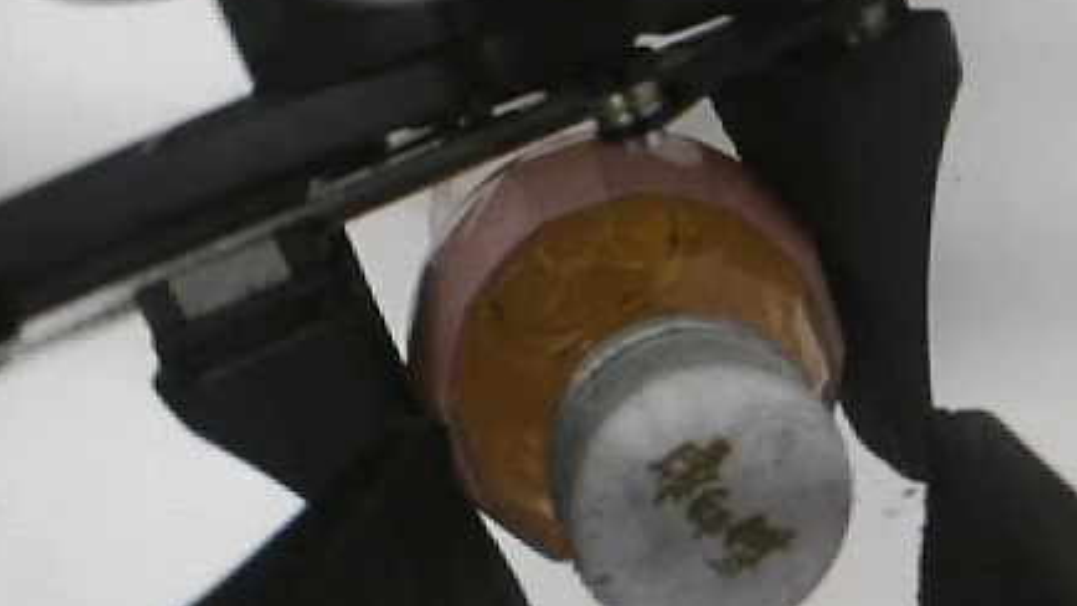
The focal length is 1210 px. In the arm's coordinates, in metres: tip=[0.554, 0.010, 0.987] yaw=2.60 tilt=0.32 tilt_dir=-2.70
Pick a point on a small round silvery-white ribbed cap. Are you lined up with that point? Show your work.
Small round silvery-white ribbed cap: at (698, 473)
Going straight down, the gripper lands at: (696, 510)
Error right in the image: about -0.001 m
Error up in the image: about 0.006 m
Image right, in the arm's axes = (cos(yaw), sin(yaw)) = (cos(2.60), sin(2.60)) = (-0.857, 0.516)
Image up, in the arm's axes = (-sin(yaw), cos(yaw)) = (-0.516, -0.857)
Move = error right * image right + error up * image up = -0.001 * (-0.857, 0.516) + 0.006 * (-0.516, -0.857) = (-0.002, -0.006) m
Goal = tip + move = (0.554, 0.010) + (-0.002, -0.006) = (0.552, 0.004) m
Distance to move = sqrt((-0.002)^2 + (-0.006)^2) = 0.006 m
Lined up (within 0.02 m)? 0.006 < 0.02, so yes
